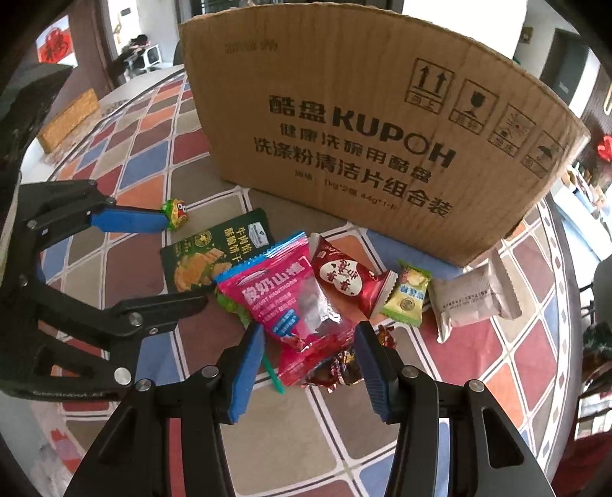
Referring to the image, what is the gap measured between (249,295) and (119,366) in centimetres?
7.3

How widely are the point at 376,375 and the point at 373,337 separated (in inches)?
0.88

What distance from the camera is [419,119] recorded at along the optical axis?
3.32 inches

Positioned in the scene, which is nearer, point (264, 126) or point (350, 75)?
point (350, 75)

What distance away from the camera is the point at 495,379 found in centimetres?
12.2

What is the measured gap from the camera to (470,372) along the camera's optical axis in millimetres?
126

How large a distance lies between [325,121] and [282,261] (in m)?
0.078

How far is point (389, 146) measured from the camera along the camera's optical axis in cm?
10.5

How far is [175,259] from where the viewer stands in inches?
5.99

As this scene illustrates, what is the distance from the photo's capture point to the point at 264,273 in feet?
0.394

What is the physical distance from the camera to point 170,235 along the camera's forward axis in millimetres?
171

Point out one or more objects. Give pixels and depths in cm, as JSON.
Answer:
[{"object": "small yellow-green candy", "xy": [407, 293], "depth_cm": 14.0}, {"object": "cardboard box", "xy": [367, 126], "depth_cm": 10.1}, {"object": "grey wrapped cake", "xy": [474, 298], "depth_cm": 11.8}, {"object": "dark green cracker packet", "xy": [214, 252], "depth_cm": 15.1}, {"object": "foil candy", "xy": [340, 369], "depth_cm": 11.7}, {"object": "pink hawthorn bag", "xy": [295, 302], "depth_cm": 11.8}]

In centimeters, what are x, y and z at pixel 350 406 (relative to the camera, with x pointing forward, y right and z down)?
(12.0, 2.4, 8.5)

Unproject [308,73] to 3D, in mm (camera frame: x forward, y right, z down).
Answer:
(85, -1, -90)

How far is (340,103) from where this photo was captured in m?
0.095

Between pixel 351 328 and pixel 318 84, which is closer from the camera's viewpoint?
pixel 318 84

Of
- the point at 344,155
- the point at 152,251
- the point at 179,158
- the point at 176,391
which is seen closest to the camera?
the point at 176,391

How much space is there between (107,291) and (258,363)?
0.156m
